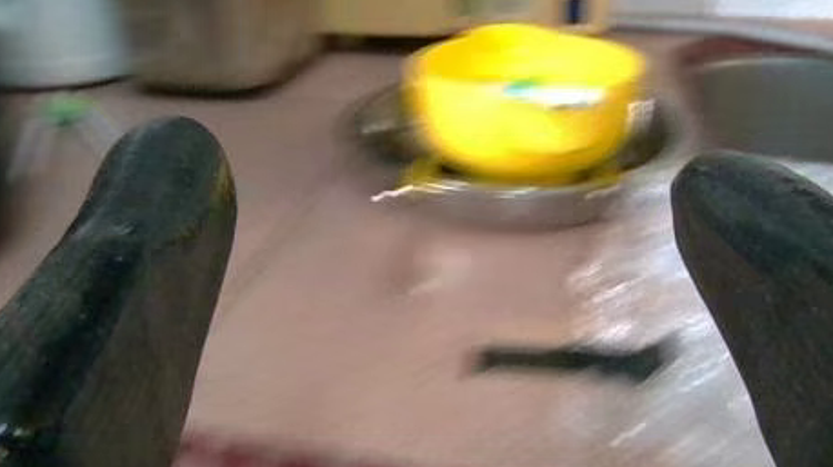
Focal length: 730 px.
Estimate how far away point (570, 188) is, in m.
0.292
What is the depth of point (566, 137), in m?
0.295
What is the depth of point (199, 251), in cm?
8.4
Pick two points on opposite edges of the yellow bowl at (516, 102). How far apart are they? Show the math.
Actual size ~ 10.4 cm
Edges: (405, 80), (626, 124)
Size in pixels = sqrt((626 - 405)**2 + (124 - 80)**2) = 225 px
